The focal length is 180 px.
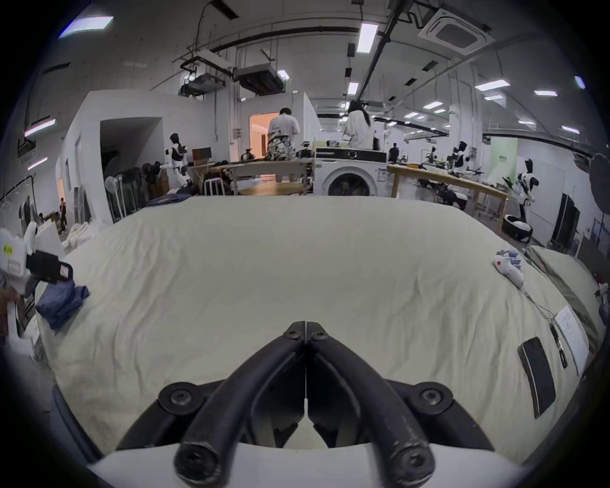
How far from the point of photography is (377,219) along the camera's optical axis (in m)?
0.629

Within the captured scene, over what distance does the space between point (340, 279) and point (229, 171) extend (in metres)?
1.732

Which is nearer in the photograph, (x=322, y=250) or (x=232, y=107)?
(x=322, y=250)

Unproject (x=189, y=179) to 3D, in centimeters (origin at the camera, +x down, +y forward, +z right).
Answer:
(-141.0, 323.6, -249.9)

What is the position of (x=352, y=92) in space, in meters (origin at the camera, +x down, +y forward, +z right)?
(-5.961, 5.322, 1.875)

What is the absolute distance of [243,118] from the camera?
530.9 cm

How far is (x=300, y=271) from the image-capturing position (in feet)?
1.222

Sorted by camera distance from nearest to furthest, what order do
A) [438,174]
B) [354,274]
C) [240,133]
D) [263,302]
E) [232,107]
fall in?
[263,302]
[354,274]
[438,174]
[232,107]
[240,133]

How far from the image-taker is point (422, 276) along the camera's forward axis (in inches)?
13.34

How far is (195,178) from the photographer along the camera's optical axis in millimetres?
3802

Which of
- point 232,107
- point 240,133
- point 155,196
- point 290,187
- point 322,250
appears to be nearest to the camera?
point 322,250

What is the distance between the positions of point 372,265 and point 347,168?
1.166 metres

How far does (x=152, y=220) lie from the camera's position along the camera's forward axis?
645 mm

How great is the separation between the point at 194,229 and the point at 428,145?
831.4 centimetres

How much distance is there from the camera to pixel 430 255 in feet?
1.335

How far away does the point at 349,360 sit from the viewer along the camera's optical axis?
2.85 inches

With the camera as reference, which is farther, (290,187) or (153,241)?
(290,187)

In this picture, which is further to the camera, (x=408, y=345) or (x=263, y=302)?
(x=263, y=302)

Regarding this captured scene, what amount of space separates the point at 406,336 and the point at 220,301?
1.035 ft

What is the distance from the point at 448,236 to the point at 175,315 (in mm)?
785

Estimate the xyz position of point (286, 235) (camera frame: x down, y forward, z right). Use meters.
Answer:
(-0.024, 0.514, -0.054)

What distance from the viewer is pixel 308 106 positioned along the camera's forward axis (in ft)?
17.911

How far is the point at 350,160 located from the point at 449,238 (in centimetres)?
103.5
